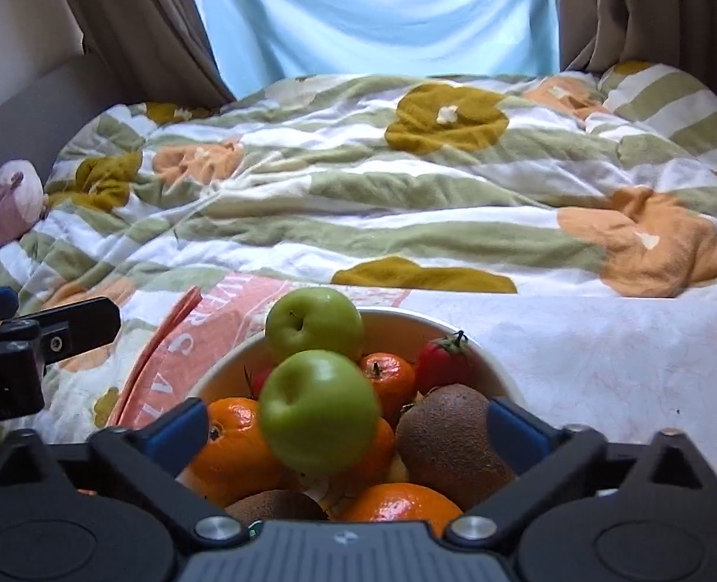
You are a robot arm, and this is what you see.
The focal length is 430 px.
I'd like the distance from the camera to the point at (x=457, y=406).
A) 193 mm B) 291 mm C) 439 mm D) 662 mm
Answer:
A
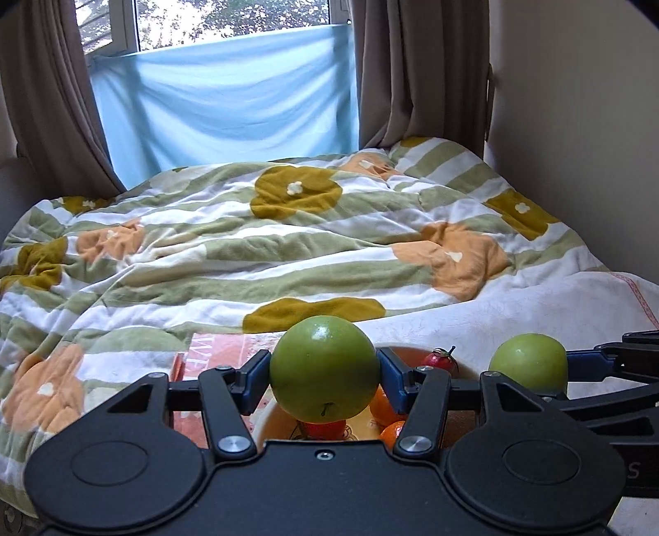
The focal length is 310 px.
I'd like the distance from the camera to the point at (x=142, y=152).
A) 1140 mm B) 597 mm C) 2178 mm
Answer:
A
